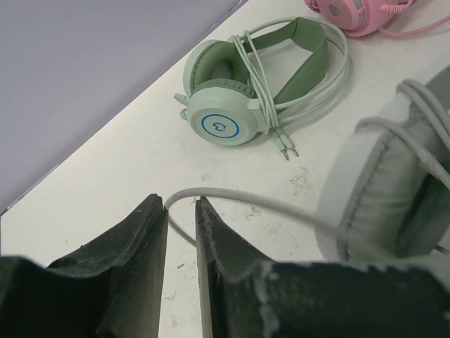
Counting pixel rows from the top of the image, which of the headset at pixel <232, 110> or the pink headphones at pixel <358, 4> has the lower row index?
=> the pink headphones
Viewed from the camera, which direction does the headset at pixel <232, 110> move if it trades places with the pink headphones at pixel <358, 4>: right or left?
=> right
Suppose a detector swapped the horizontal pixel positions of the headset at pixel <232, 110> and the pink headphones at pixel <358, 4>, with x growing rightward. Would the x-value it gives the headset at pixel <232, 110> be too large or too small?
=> too large
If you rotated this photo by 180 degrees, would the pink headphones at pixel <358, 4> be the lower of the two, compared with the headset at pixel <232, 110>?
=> yes
